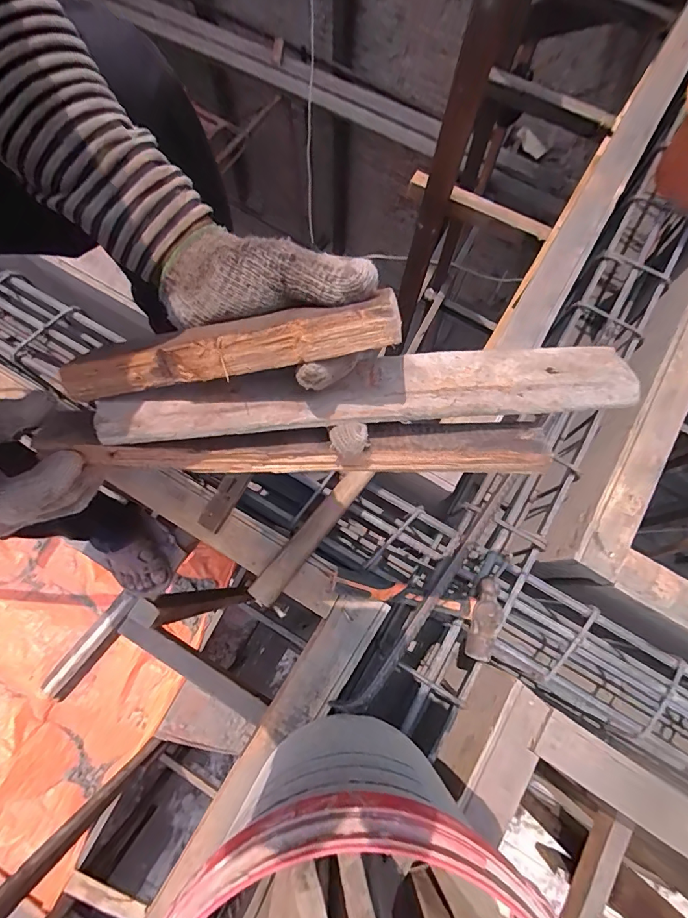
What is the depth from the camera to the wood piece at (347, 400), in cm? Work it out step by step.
Opposite edges: (93, 414), (635, 373)
True size parallel to the image plane ≈ 36.2 cm
Apparent size = √((635 − 93)² + (414 − 373)²) = 544 px
Focal length ≈ 450 px
Depth = focal length × true size ÷ apparent size = 450 × 36.2 ÷ 544 = 29.9 cm
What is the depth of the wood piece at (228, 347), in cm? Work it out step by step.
Opposite edges: (61, 385), (400, 314)
True size parallel to the image plane ≈ 19.1 cm
Apparent size = √((400 − 61)² + (385 − 314)²) = 346 px
Depth = focal length × true size ÷ apparent size = 450 × 19.1 ÷ 346 = 24.8 cm
